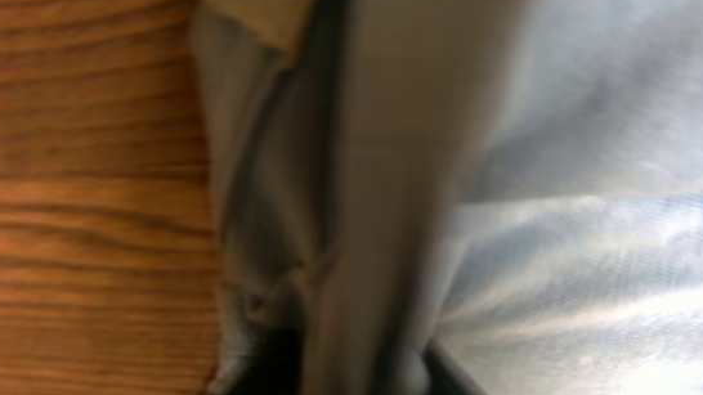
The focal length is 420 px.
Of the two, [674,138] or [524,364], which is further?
[524,364]

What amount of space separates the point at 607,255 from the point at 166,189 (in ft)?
0.31

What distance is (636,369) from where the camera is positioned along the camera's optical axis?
9.9 centimetres

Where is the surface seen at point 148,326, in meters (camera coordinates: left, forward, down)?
(0.051, 0.104, 0.032)

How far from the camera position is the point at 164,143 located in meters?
0.09

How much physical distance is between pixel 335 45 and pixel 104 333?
9.3 centimetres

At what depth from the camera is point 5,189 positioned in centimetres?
9.3

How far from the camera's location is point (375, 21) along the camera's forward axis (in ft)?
0.24

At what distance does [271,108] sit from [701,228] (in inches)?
3.50

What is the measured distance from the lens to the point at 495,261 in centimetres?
8.9

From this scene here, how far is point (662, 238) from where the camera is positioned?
85mm

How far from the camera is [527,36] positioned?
0.07 meters

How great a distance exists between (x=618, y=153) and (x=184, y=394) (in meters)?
0.12

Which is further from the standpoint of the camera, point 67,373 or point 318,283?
point 67,373

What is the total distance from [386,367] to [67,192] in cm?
7.9

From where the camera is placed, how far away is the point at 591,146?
0.263 ft

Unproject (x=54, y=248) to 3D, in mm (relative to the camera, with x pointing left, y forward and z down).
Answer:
(70, 98, 12)

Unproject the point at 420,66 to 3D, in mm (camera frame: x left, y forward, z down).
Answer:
(-13, 76, -24)

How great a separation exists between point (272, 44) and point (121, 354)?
90 mm

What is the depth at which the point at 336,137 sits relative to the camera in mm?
82

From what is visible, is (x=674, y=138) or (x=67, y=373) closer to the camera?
(x=674, y=138)
